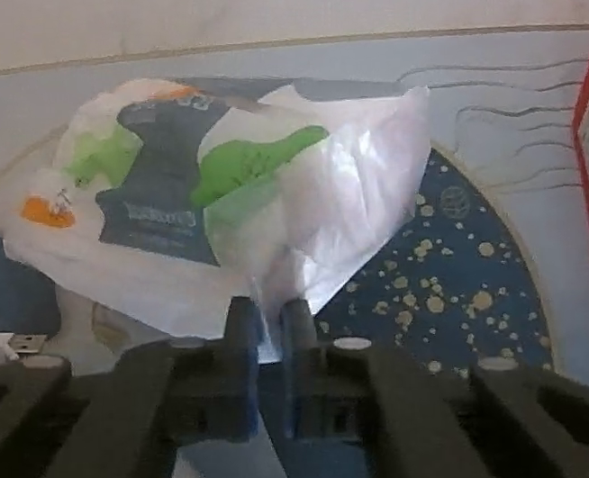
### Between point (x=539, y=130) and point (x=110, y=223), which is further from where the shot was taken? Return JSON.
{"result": "point (x=539, y=130)"}

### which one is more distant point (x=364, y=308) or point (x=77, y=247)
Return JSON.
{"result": "point (x=364, y=308)"}

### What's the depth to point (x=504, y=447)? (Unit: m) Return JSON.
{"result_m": 0.077}

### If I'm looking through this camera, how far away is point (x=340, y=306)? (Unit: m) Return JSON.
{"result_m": 0.231}

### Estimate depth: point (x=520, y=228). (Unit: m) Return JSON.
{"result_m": 0.239}

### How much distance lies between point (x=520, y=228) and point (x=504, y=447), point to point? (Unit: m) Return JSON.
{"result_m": 0.174}

